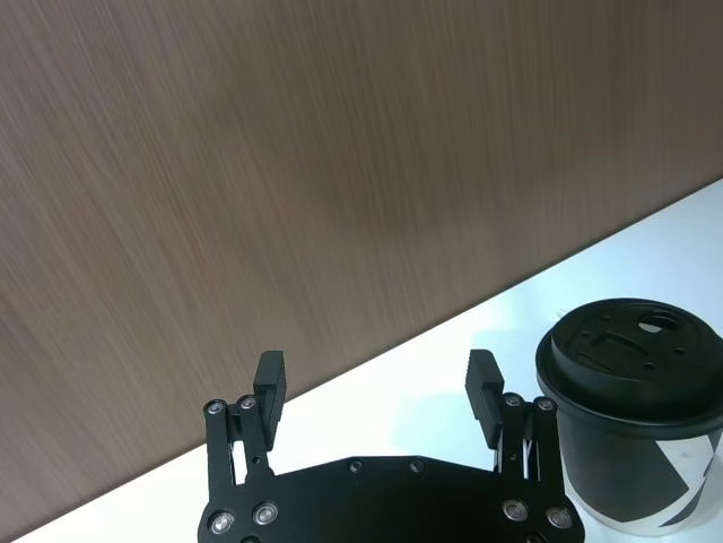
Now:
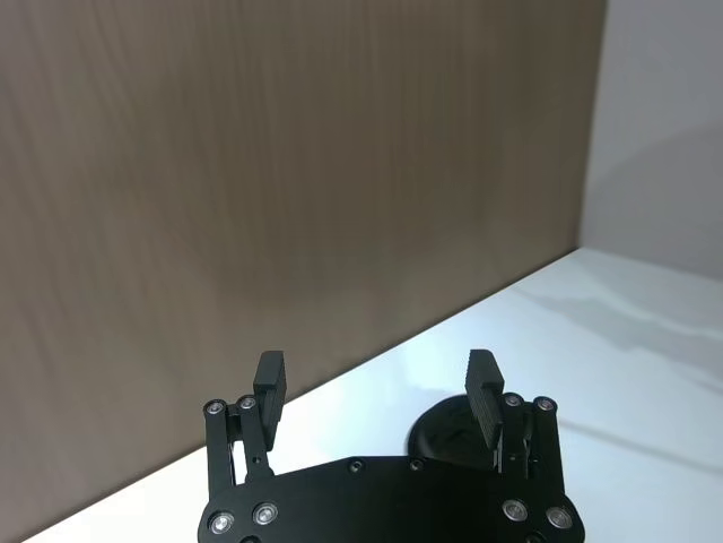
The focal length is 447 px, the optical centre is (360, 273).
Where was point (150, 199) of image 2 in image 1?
[254, 134]
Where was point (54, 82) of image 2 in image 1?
[159, 27]
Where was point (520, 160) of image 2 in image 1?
[668, 52]
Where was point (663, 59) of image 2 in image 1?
out of view
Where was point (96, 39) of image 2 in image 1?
out of view
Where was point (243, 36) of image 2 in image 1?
out of view
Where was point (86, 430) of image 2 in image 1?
[222, 360]
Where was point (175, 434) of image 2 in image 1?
[301, 368]
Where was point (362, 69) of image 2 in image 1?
out of view
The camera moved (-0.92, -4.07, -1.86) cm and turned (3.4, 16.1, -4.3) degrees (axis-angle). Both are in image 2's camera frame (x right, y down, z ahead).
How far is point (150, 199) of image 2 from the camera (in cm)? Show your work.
Same point in image 1: (254, 134)
Lens distortion: small
Corrected for the turn = (254, 134) rotated by (-3.4, -16.1, 4.3) degrees = (123, 136)
Shift in y = 136 - 199 = -63 px
Pixels from centre = 136 - 273 = -137 px
Depth = (focal length × move down - pixels from centre × move ahead) / shift = (447 × (-4.07) - (-137) × (-1.86)) / (-63) = (-1819.29 - 254.82) / (-63) = -2074.11 / (-63) = 32.9 cm
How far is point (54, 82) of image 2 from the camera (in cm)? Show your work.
Same point in image 1: (159, 27)
Lens distortion: small
Corrected for the turn = (159, 27) rotated by (-3.4, -16.1, 4.3) degrees = (15, -2)
Shift in y = -2 - 82 = -84 px
Pixels from centre = -2 - 273 = -275 px
Depth = (focal length × move down - pixels from centre × move ahead) / shift = (447 × (-4.07) - (-275) × (-1.86)) / (-84) = (-1819.29 - 511.5) / (-84) = -2330.79 / (-84) = 27.7 cm
